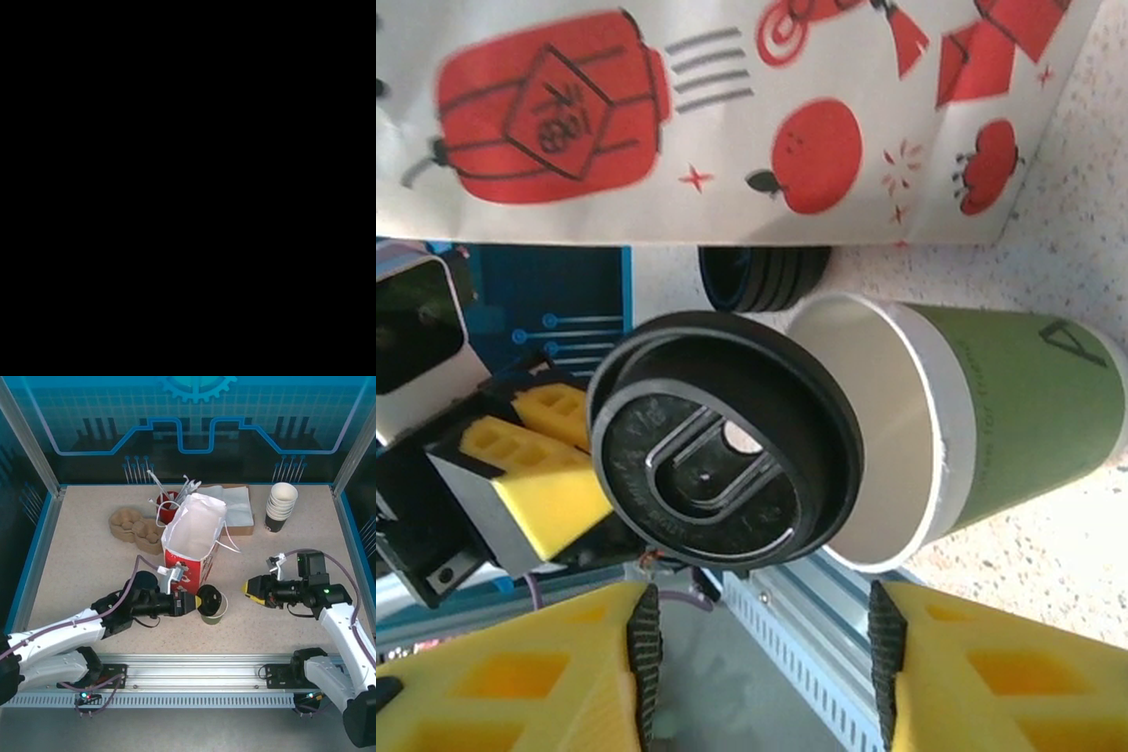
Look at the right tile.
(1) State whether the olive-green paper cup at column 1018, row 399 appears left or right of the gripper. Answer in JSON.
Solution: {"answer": "right"}
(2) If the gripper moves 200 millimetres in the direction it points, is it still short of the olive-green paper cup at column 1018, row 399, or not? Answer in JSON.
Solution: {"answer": false}
